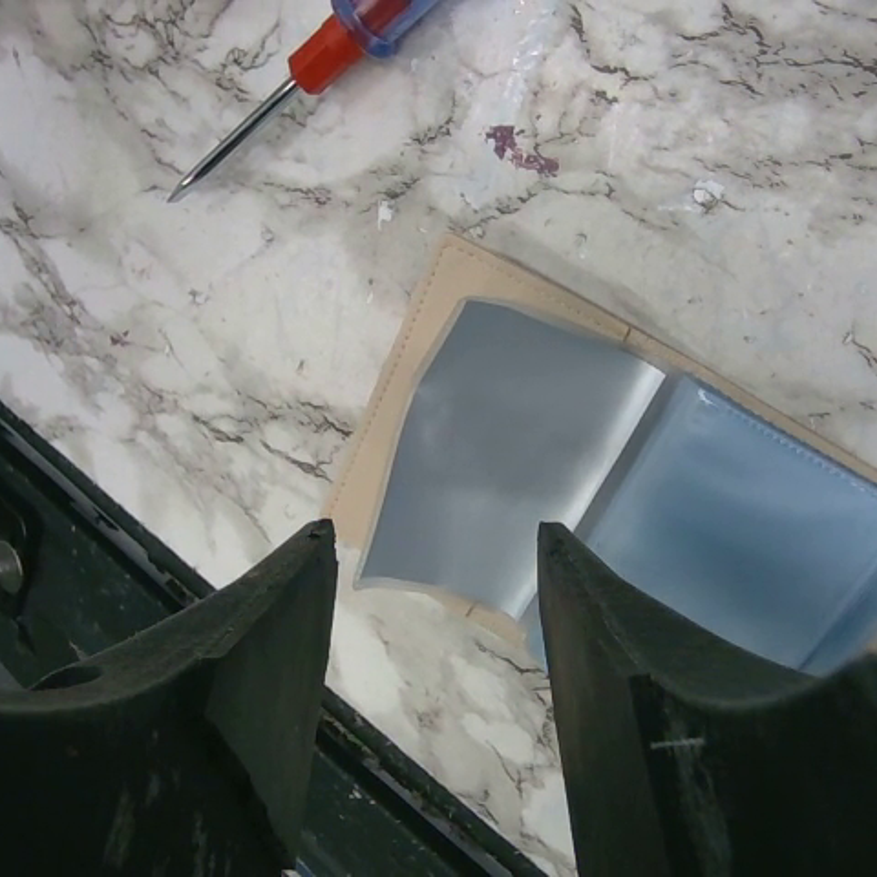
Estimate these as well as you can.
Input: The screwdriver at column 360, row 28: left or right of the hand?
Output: Left.
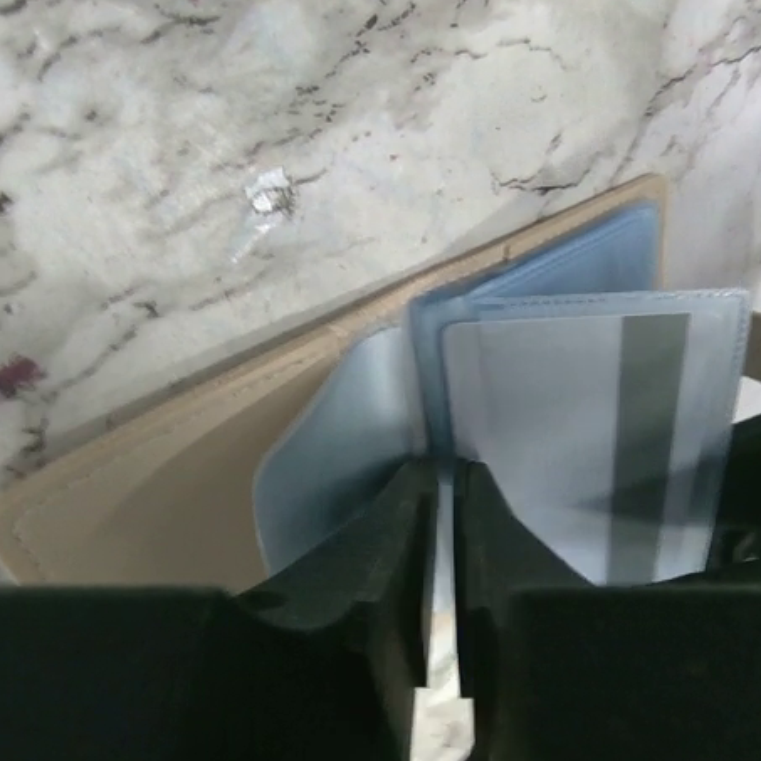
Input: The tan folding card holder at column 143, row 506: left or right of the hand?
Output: Left.
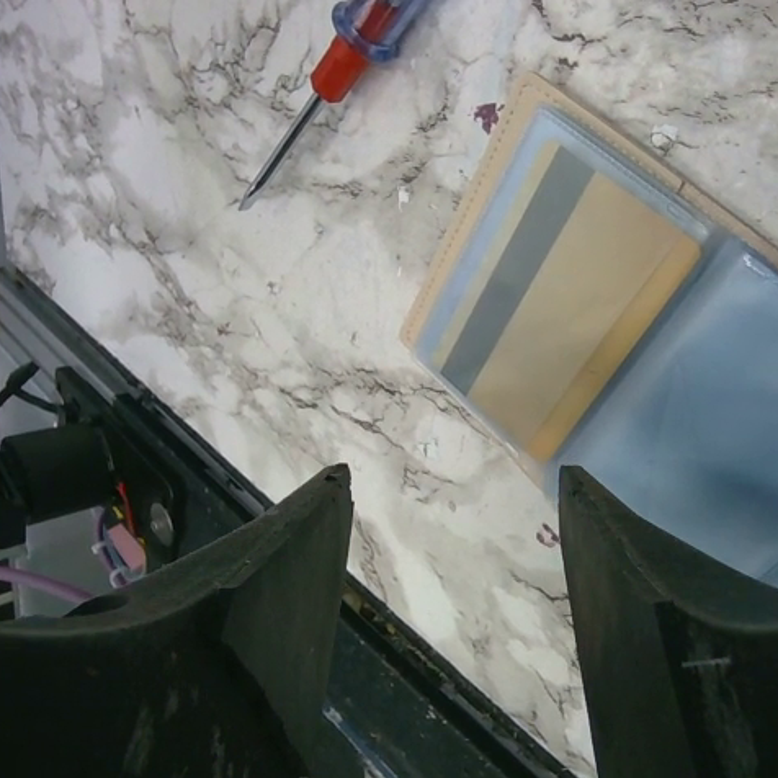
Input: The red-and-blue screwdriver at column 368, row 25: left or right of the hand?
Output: Left.
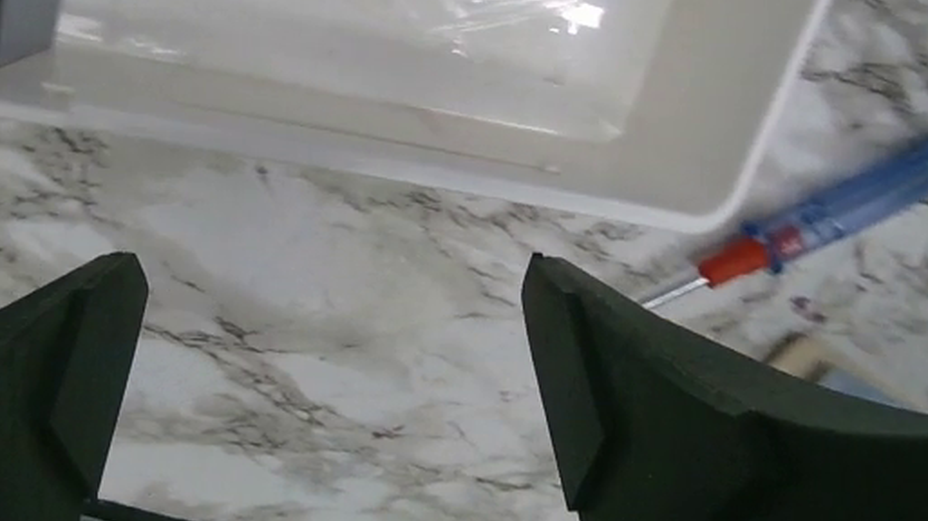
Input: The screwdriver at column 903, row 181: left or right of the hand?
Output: Right.
